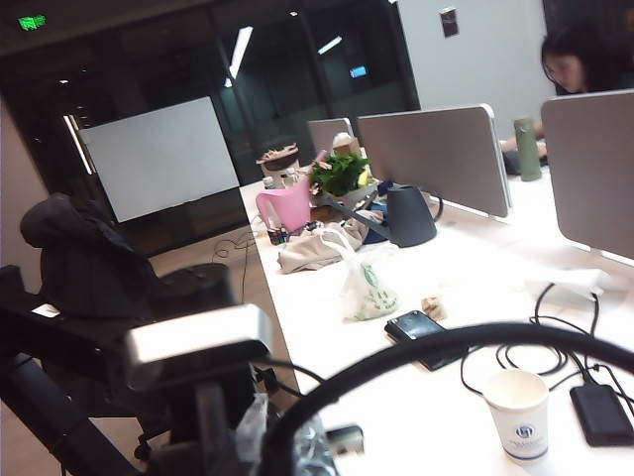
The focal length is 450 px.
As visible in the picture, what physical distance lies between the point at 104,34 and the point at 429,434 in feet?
15.758

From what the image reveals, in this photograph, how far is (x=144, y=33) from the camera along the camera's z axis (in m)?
4.350

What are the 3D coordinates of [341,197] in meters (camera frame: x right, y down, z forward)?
(0.070, -0.147, 1.706)

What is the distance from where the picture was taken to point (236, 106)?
184.18 inches

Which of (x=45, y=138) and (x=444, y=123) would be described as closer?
(x=444, y=123)

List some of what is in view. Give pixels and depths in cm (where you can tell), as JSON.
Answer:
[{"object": "knotted plastic bag", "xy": [364, 287], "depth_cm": 100.7}, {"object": "black phone", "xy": [425, 331]}, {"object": "paper cup", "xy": [519, 412], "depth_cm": 51.5}, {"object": "black power brick", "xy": [601, 414], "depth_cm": 56.1}, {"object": "tabletop", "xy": [435, 416], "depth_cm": 67.0}]

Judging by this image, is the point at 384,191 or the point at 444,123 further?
the point at 384,191

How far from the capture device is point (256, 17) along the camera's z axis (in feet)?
14.786

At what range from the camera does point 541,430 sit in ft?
1.732

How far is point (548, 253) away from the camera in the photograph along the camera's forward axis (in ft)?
3.461

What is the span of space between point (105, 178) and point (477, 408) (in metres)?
4.412

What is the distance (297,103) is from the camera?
4781mm

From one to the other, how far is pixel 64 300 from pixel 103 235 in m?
0.251

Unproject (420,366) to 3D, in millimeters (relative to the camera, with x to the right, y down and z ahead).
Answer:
(172, 228, 794)

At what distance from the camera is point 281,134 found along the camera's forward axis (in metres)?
4.812

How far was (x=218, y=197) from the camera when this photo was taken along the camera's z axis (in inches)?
191.74

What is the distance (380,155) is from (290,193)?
556mm
